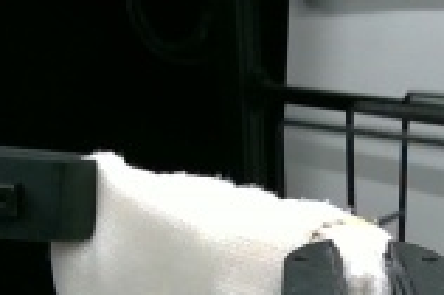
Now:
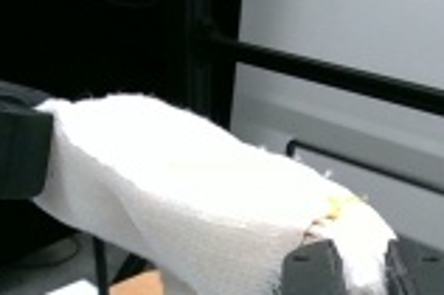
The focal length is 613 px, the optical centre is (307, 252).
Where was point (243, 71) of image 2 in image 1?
[290, 117]
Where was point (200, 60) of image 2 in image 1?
[254, 106]
